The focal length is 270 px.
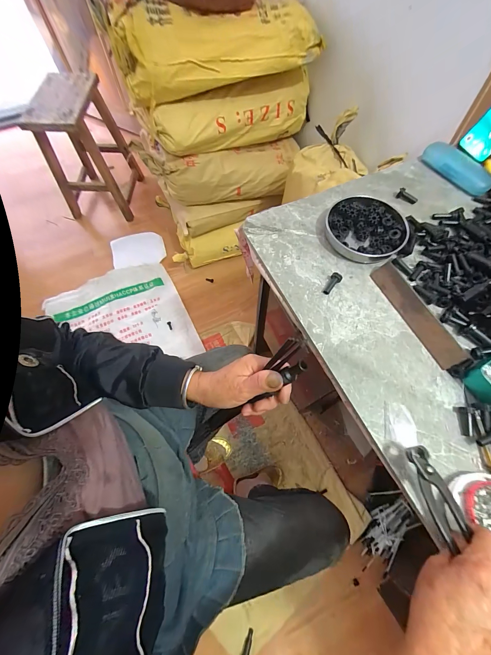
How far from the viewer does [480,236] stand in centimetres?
47.3

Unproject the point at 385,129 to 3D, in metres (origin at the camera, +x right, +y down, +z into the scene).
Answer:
(0.442, -0.624, 0.856)

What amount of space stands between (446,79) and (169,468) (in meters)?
1.192

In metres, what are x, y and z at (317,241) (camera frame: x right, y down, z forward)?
(0.133, -0.158, 0.499)

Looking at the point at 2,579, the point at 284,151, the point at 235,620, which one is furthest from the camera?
the point at 284,151

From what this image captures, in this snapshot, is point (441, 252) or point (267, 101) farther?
point (267, 101)

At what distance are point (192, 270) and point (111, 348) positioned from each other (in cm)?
112.8

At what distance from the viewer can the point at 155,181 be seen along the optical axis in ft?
5.873

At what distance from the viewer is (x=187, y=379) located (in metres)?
0.352

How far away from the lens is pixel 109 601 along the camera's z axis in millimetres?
183

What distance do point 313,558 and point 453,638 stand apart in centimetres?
28.0

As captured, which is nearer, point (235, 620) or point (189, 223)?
point (235, 620)

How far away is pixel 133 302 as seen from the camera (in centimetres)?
134.6

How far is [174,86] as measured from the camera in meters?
0.805

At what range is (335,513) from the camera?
50.1 cm

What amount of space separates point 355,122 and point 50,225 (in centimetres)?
166.1

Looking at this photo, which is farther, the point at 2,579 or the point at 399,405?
the point at 399,405

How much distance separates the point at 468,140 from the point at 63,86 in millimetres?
1599

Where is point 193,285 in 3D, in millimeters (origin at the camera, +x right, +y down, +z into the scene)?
(-269, -217, 1399)

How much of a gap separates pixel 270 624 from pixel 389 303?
1.114m

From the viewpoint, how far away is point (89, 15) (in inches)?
58.01

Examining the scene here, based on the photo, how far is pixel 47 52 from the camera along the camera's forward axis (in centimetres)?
185.3

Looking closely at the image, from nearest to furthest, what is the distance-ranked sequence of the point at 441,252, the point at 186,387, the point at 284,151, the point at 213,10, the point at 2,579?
the point at 2,579, the point at 186,387, the point at 441,252, the point at 213,10, the point at 284,151
